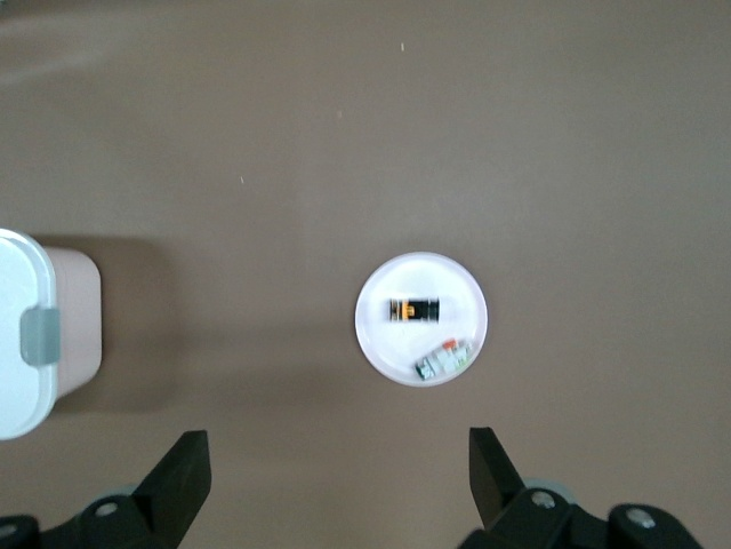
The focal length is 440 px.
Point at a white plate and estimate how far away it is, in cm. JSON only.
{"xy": [392, 345], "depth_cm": 63.7}
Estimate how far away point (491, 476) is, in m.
0.120
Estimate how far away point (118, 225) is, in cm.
64.2
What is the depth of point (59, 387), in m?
0.522
